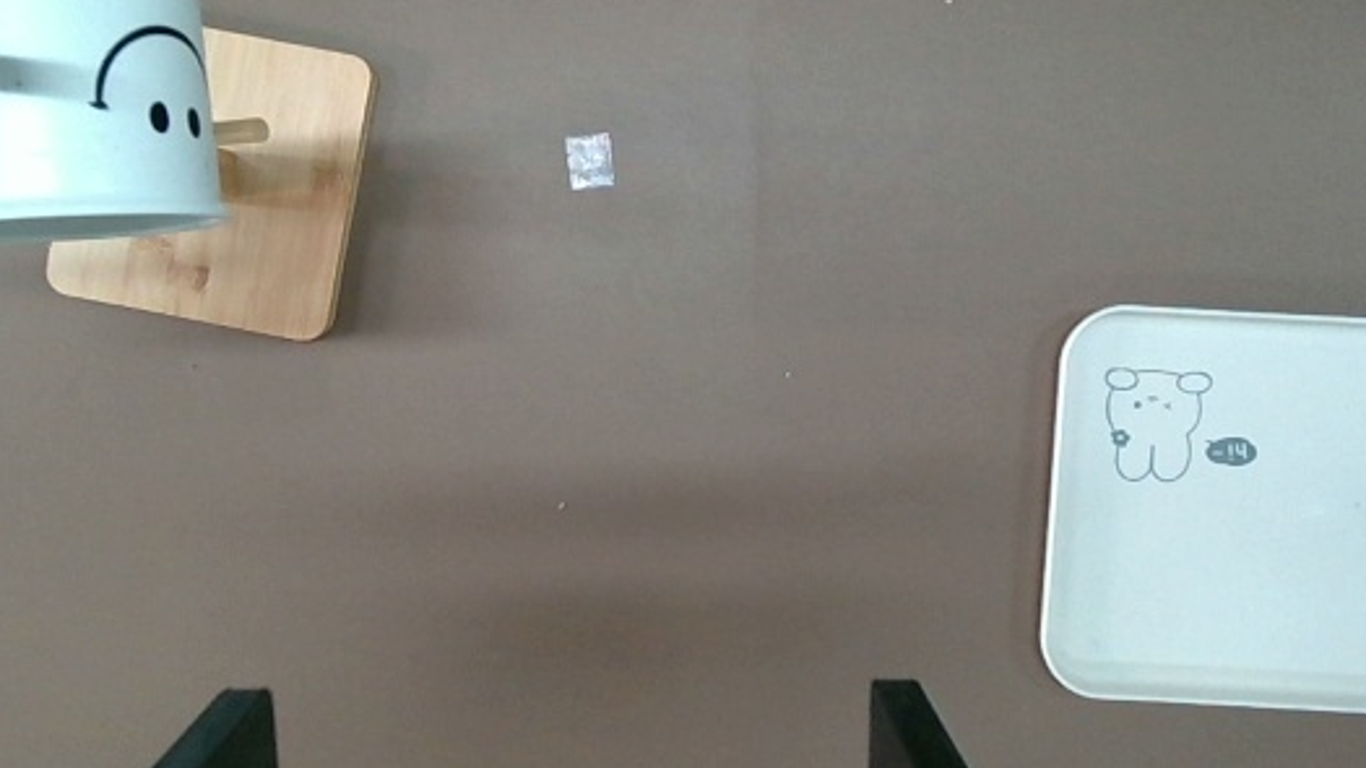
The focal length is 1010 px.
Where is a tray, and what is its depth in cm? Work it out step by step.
Position in the image: (1255, 548)
Edges: (1252, 704), (1272, 316)
Apparent span = √((1272 − 1252)² + (704 − 316)²) = 389 px
Physical span ≈ 21.7 cm
Depth = focal length × physical span ÷ apparent span = 1010 × 21.7 ÷ 389 = 56.3 cm
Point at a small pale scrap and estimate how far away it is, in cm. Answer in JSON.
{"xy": [586, 152], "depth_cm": 55.8}
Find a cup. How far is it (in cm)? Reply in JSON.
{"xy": [53, 121], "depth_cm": 27.8}
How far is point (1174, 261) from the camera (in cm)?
55.5
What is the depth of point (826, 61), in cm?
55.4
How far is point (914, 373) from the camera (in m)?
0.560
